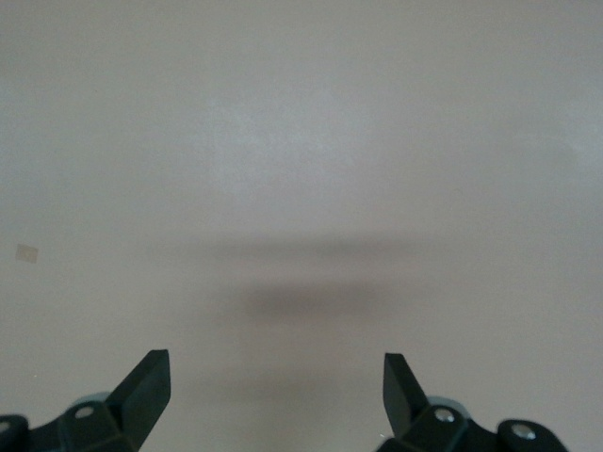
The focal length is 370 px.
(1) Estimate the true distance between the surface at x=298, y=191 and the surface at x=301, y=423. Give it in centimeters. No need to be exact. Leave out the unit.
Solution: 37
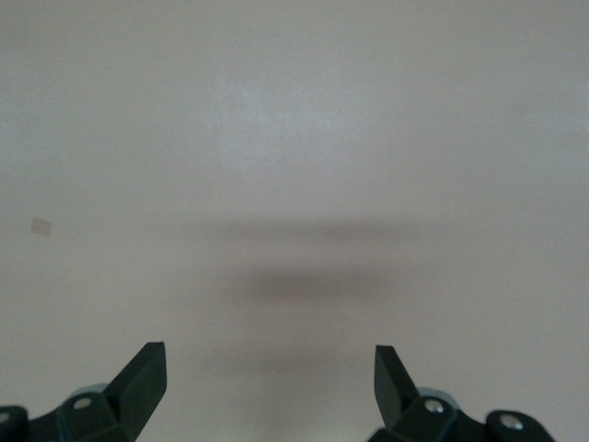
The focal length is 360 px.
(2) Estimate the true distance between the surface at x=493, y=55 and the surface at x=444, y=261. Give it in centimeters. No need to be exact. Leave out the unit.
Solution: 31
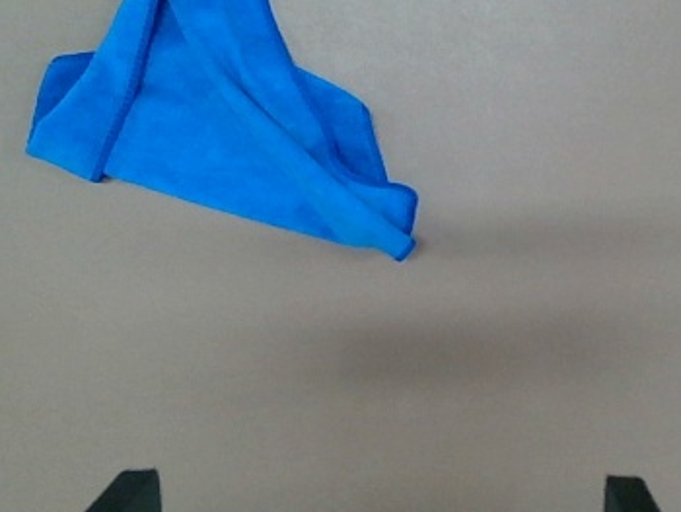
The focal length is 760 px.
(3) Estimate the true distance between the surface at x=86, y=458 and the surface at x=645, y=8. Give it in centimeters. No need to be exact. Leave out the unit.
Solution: 54
